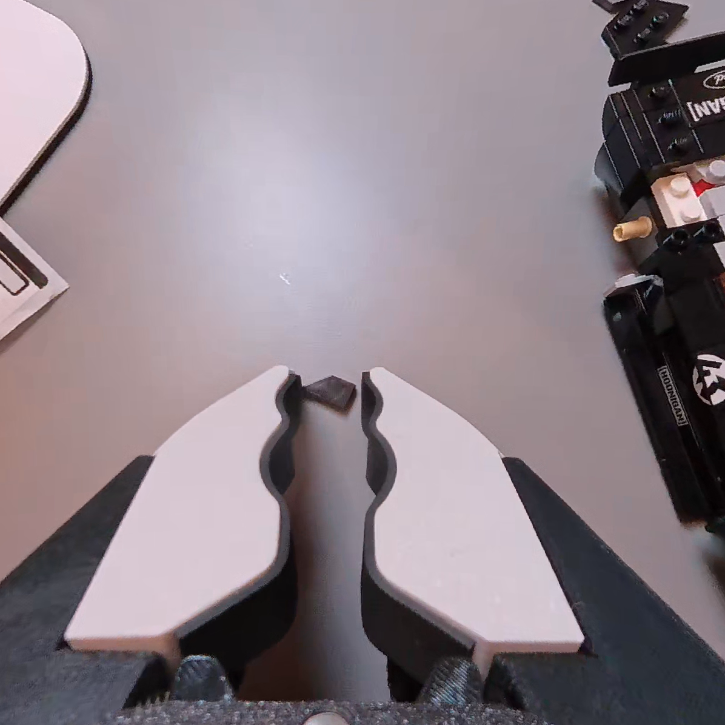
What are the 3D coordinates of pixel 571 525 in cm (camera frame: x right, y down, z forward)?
(3.4, 2.7, 8.0)

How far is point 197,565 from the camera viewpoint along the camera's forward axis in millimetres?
68

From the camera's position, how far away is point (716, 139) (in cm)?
13.9

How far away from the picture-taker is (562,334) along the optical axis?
15.2 cm

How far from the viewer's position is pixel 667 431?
0.138m

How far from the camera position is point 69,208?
16.5 cm

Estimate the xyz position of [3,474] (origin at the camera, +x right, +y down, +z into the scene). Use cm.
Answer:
(-10.9, 3.5, 13.9)

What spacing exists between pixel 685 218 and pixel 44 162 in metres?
0.200

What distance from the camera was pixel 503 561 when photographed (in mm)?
72

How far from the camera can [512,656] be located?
60mm

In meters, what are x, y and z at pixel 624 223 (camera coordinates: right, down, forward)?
(0.074, -0.038, 0.148)

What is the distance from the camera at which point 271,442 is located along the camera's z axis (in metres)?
0.095

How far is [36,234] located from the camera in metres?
0.162

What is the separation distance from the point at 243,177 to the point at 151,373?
73 mm

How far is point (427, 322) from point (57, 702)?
127mm
